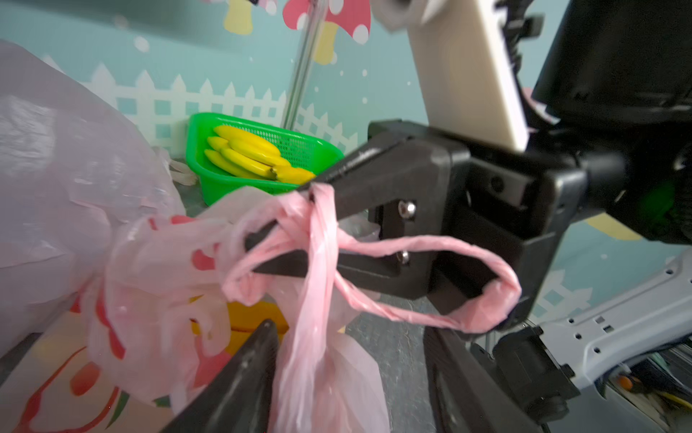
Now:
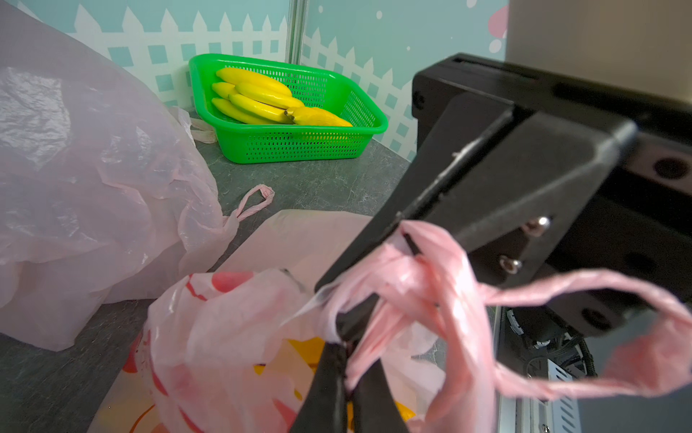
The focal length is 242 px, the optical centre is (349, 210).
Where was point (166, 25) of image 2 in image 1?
[176, 85]
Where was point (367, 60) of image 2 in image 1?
[352, 134]
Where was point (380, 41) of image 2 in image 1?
[364, 120]
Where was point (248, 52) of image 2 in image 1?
[246, 115]
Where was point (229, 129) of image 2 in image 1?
[212, 178]
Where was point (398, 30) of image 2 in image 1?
[379, 113]
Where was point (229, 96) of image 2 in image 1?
[221, 149]
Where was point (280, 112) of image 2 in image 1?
[266, 168]
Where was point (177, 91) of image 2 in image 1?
[173, 140]
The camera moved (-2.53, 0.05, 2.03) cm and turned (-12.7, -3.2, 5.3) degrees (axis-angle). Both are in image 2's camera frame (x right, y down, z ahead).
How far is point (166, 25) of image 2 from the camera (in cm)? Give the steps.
Match in image 1: (176, 85)
Lens distortion: small, but non-square pixels can throw off triangulation
Depth by eye ≈ 46.0 cm
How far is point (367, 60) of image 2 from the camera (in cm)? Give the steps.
Match in image 1: (352, 134)
Lens distortion: small, but non-square pixels can throw off triangulation
Depth by eye ≈ 65.2 cm
